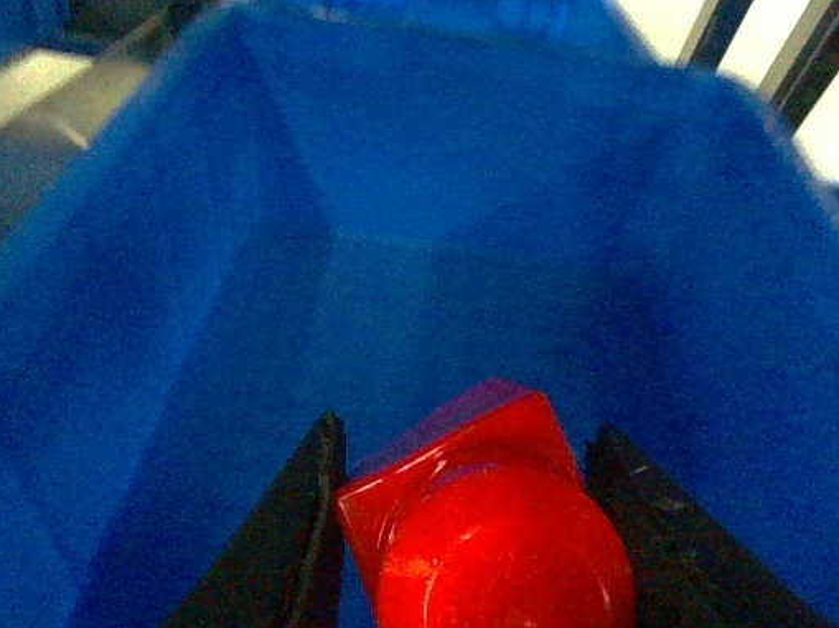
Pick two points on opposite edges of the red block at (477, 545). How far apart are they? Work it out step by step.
Real span ≈ 2.9 cm
Endpoints: (364, 584), (596, 506)
Span in pixels = √((596 − 364)² + (584 − 506)²) = 245 px
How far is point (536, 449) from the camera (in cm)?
8.6
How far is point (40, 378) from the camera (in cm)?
22.6
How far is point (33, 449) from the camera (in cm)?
22.6
